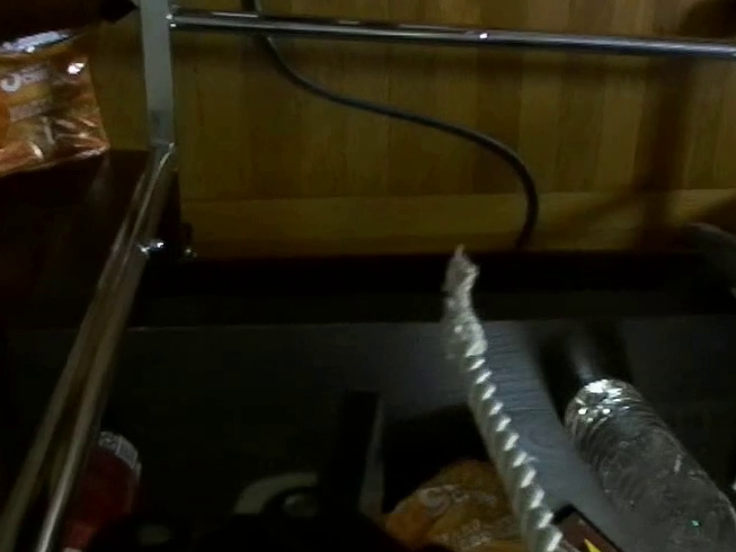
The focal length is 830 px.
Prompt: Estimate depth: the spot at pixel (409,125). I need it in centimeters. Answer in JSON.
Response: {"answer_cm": 95.7}

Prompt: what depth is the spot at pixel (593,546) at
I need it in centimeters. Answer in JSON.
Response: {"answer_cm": 65.3}

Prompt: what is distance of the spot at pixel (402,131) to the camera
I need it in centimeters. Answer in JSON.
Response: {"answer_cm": 95.8}

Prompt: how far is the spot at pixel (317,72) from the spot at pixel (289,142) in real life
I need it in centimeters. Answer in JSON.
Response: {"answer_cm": 8.3}

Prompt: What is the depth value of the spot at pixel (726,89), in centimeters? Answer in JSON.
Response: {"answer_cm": 97.9}

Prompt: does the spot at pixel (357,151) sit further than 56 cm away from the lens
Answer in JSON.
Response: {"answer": true}

